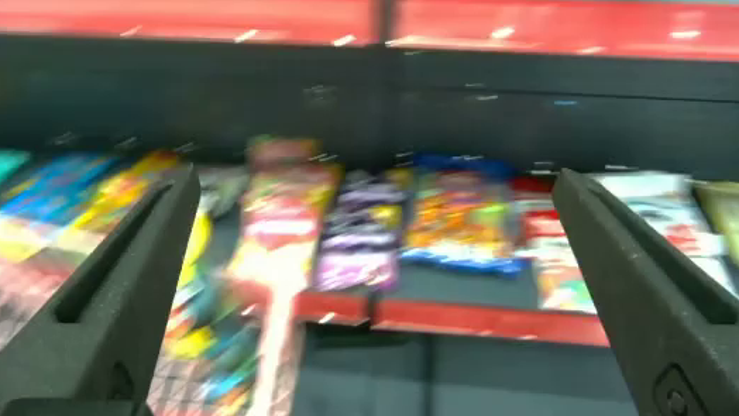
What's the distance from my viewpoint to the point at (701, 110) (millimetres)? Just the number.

744

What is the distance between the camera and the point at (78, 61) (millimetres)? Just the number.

778

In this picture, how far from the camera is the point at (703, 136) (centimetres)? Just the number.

78

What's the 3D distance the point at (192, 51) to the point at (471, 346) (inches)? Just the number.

32

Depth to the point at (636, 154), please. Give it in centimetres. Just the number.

81

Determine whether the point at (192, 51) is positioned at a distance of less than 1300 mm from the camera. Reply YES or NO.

YES

